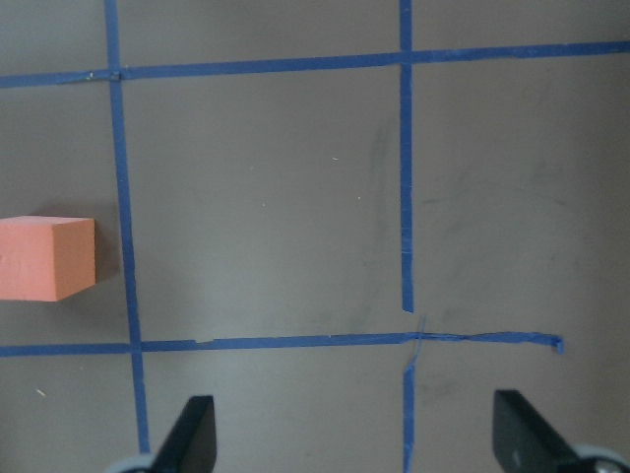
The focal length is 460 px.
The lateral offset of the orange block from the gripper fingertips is 21.5 centimetres to the left.
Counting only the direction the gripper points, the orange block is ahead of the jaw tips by 18.1 centimetres.
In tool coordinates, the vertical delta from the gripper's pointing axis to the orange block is 2.9 centimetres up.
